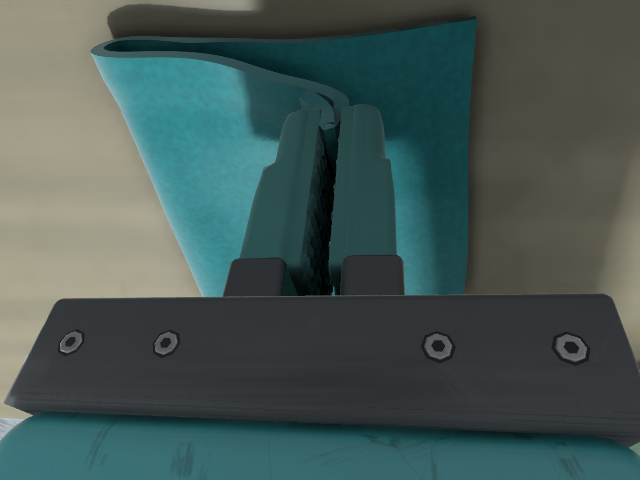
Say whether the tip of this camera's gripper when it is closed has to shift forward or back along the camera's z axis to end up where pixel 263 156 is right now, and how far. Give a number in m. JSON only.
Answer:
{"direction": "forward", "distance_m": 0.030}

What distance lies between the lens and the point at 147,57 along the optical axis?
0.446ft

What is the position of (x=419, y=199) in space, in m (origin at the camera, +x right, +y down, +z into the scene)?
(0.042, -0.017, 0.180)

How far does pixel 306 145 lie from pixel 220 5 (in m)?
0.073

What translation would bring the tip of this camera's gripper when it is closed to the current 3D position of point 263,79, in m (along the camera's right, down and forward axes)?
(-0.024, -0.025, 0.001)

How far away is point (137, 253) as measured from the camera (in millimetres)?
229

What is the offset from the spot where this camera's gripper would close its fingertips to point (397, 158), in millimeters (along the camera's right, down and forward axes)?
(25, -8, 40)

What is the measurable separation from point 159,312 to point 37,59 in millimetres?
146

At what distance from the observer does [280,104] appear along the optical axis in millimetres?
134

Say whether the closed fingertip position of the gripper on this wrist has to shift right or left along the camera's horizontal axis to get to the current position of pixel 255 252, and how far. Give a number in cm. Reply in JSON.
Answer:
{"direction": "left", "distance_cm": 1.9}

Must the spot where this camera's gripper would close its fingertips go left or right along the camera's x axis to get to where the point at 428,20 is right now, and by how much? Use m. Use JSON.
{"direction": "right", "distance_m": 0.029}

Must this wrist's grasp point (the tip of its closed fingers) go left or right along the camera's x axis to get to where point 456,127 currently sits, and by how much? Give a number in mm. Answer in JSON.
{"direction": "right", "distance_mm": 44}

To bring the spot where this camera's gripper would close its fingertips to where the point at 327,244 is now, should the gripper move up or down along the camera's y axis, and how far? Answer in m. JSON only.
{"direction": "down", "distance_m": 0.026}

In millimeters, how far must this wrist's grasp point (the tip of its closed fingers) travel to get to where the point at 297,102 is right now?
22

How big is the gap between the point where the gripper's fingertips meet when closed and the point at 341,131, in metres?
0.022

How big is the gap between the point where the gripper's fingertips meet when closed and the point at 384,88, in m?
0.041

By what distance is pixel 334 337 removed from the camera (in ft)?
0.214

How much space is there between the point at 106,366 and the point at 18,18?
0.152 m

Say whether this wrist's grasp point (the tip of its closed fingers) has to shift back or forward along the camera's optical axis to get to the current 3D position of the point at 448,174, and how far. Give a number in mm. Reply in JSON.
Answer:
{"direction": "forward", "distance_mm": 41}

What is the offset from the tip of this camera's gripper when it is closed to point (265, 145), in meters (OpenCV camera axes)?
(-0.026, -0.010, 0.024)
